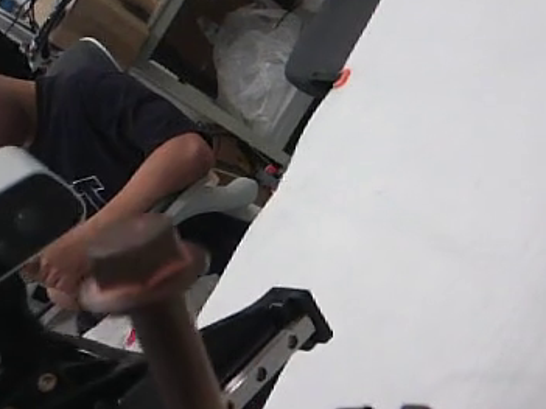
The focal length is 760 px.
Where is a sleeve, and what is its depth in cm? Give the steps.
Pixel: (125, 108)
Endpoints: (119, 138), (151, 91)
Apparent size = √((151 − 119)² + (138 − 91)²) = 57 px
True size ≈ 10.7 cm
Depth = focal length × true size / apparent size = 760 × 10.7 / 57 = 142.7 cm
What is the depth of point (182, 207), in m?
1.411
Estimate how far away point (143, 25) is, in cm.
217.0
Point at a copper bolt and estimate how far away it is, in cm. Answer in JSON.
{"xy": [145, 271], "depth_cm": 11.7}
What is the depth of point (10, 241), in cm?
17.7
